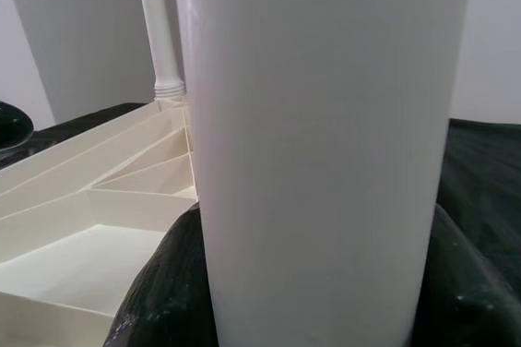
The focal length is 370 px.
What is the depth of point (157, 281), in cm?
5.8
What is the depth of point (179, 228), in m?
0.068
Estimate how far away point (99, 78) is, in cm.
83.0
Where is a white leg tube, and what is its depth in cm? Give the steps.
Position in the image: (302, 309)
Opposite edges: (196, 178), (437, 178)
Size in pixels = 437 − 196 = 241 px
Actual size ≈ 3.7 cm
Distance from the camera = focal length × actual size ÷ size in pixels = 370 × 3.7 ÷ 241 = 5.7 cm
